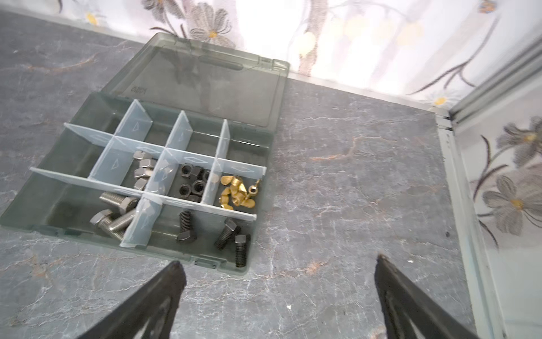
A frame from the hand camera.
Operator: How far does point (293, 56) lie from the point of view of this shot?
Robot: 399 millimeters
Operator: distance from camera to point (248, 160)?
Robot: 336 millimeters
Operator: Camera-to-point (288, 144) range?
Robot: 361 millimeters
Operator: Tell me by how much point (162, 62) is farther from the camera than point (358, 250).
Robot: 109 millimeters
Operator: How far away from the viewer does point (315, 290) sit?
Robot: 274 millimeters
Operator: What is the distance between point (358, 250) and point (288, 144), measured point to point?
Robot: 203 millimeters
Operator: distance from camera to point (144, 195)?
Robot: 245 millimeters
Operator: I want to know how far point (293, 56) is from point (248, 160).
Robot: 229 millimeters
